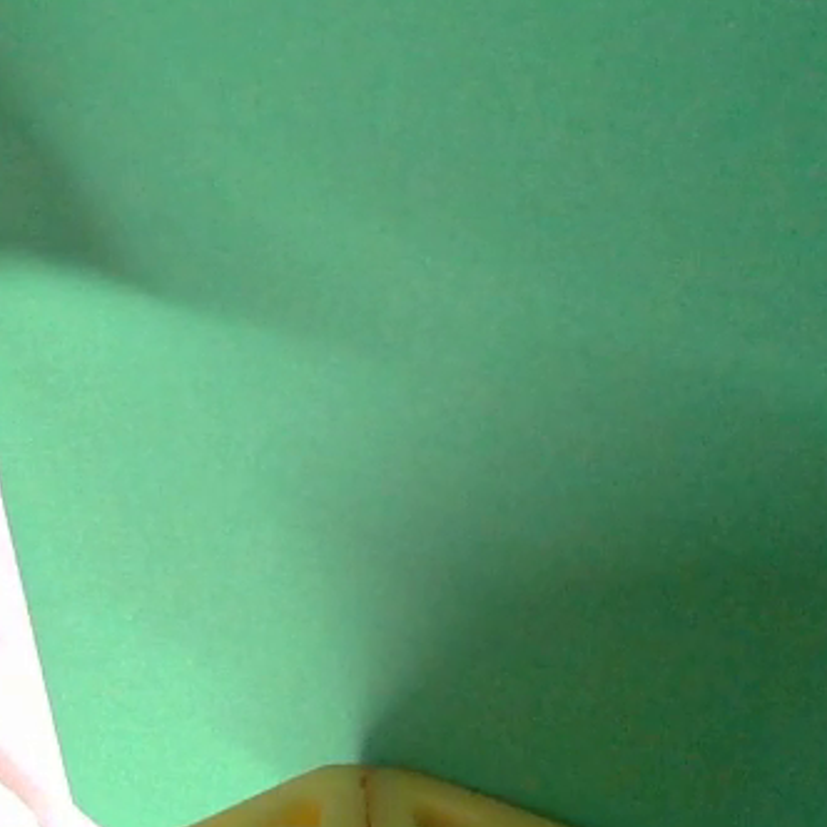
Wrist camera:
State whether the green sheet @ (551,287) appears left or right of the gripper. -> right
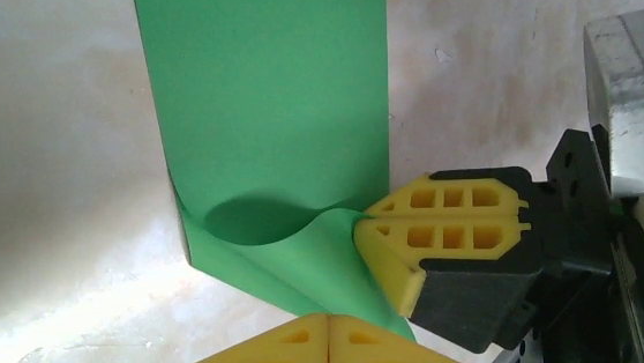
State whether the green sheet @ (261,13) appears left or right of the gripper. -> left
